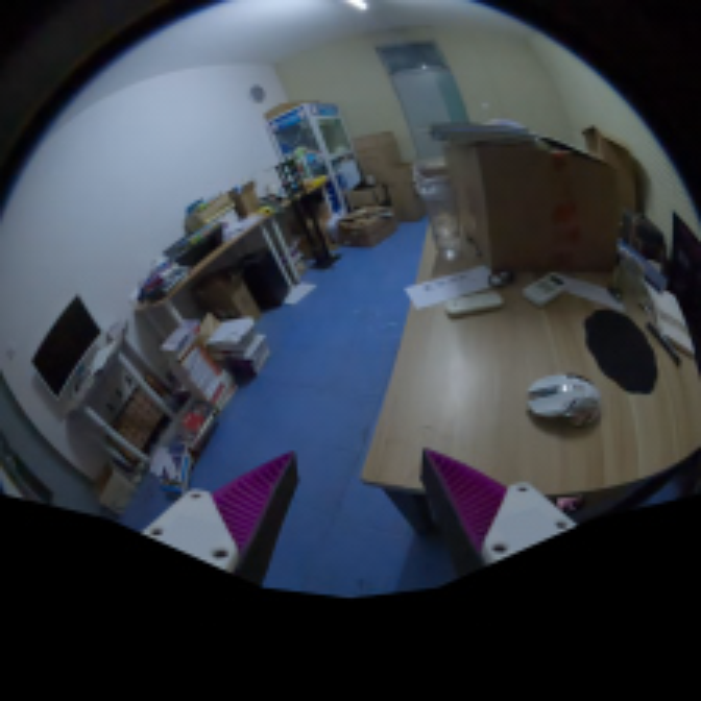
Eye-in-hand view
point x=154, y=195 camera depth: 149.1 cm
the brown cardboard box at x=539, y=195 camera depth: 39.6 cm
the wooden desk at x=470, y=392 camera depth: 37.3 cm
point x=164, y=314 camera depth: 171.5 cm
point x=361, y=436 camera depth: 116.7 cm
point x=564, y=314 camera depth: 40.9 cm
